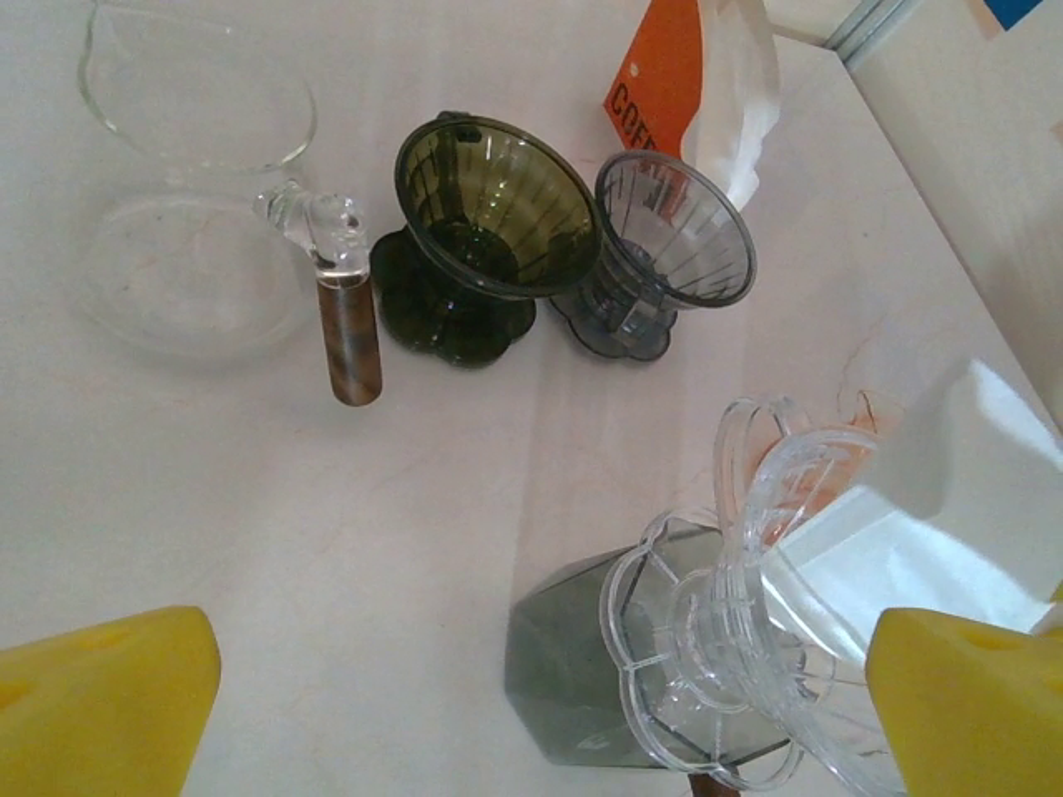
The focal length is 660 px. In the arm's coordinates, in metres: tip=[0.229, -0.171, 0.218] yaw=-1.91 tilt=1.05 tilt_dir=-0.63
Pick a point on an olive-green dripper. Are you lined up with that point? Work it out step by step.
Olive-green dripper: at (497, 206)
Where the gripper would land if it went straight down: (312, 728)
Offset right in the image ≈ 0.049 m
Offset up in the image ≈ 0.253 m
Image right, in the arm's axes = (cos(yaw), sin(yaw)) = (cos(-1.91), sin(-1.91)) = (-0.333, -0.943)
Image up, in the arm's axes = (-sin(yaw), cos(yaw)) = (0.943, -0.333)
Move = offset right · image right + offset up · image up = 0.049 · (-0.333, -0.943) + 0.253 · (0.943, -0.333) = (0.222, -0.130) m
New position = tip + move = (0.229, -0.171) + (0.222, -0.130) = (0.451, -0.301) m
Length of the move = √(0.222² + (-0.130)²) = 0.257 m
Lined up (within 0.02 m)? 0.257 ≥ 0.02, so no
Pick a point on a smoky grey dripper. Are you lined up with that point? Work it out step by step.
Smoky grey dripper: at (675, 234)
Where the gripper would land if it went straight down: (312, 728)
Offset right in the image ≈ 0.165 m
Offset up in the image ≈ 0.276 m
Image right, in the arm's axes = (cos(yaw), sin(yaw)) = (cos(-1.91), sin(-1.91)) = (-0.333, -0.943)
Image up, in the arm's axes = (-sin(yaw), cos(yaw)) = (0.943, -0.333)
Move = offset right · image right + offset up · image up = 0.165 · (-0.333, -0.943) + 0.276 · (0.943, -0.333) = (0.205, -0.248) m
New position = tip + move = (0.229, -0.171) + (0.205, -0.248) = (0.434, -0.419) m
Length of the move = √(0.205² + (-0.248)²) = 0.322 m
Lined up (within 0.02 m)? 0.322 ≥ 0.02, so no
